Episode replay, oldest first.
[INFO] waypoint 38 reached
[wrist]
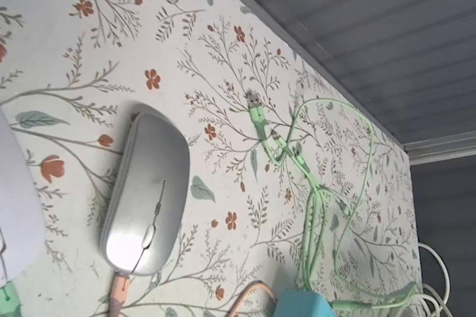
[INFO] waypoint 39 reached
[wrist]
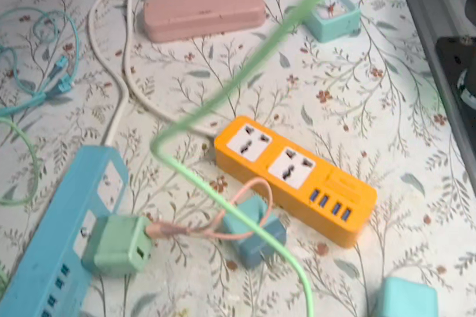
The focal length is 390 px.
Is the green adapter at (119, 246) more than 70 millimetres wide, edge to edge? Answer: no
